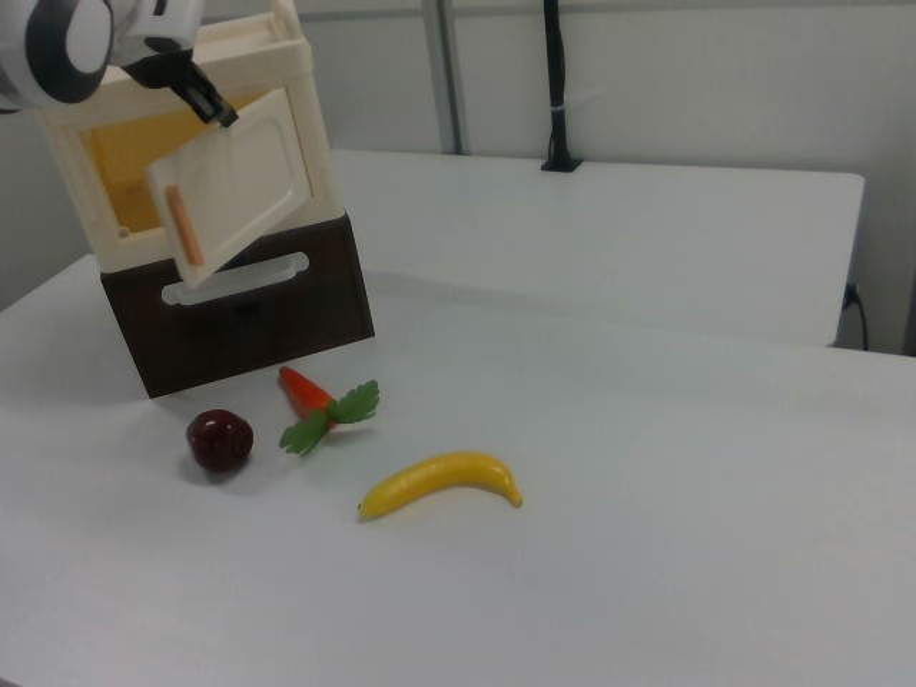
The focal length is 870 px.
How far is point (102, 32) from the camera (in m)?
0.757
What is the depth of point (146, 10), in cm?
82.2
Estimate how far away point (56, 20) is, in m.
0.717
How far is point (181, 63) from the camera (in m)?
0.897
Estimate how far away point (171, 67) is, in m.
0.891
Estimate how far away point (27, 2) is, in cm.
71.1
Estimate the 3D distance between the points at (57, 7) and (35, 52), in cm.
4.3
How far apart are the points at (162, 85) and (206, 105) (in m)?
0.049
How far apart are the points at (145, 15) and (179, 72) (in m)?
0.086
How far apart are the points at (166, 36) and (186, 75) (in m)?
0.093
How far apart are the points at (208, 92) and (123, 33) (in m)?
0.157
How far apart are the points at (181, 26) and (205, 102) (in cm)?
12.1
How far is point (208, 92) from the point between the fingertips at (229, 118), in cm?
7.0
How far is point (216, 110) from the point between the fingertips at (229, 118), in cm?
10.5
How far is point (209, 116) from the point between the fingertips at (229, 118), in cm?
10.6
